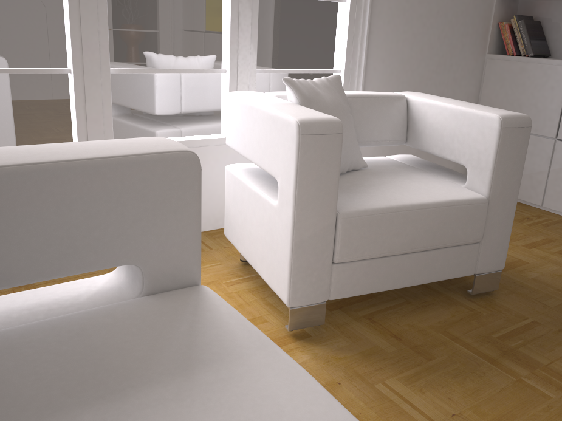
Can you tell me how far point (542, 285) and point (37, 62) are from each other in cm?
258

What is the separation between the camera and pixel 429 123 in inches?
101

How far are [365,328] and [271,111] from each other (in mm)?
933

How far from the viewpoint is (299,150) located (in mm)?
1826

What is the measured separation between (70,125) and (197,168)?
154cm

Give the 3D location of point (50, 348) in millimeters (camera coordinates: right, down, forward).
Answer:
(-441, 264, 1041)

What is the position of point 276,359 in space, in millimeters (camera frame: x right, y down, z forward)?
(-8, 286, 1041)

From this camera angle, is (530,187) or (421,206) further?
(530,187)

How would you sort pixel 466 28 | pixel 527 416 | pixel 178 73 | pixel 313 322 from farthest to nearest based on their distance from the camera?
pixel 466 28 > pixel 178 73 > pixel 313 322 > pixel 527 416

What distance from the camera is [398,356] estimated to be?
6.51 ft

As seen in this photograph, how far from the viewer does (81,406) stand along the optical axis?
886 mm

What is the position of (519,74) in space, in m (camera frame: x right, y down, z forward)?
(1.69, -0.96, 3.76)

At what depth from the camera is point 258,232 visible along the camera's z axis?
2226 mm

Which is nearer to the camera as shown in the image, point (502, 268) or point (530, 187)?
point (502, 268)

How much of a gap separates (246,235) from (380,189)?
61 centimetres

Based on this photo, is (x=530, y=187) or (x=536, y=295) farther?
(x=530, y=187)

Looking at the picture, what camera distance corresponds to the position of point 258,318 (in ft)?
7.19

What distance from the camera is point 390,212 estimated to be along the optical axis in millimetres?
2057

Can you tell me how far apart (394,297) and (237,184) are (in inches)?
34.1

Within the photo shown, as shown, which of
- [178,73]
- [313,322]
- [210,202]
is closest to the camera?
[313,322]

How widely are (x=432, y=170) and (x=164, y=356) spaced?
1.94 metres

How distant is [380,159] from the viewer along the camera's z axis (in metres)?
2.80

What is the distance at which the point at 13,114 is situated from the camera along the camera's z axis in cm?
240
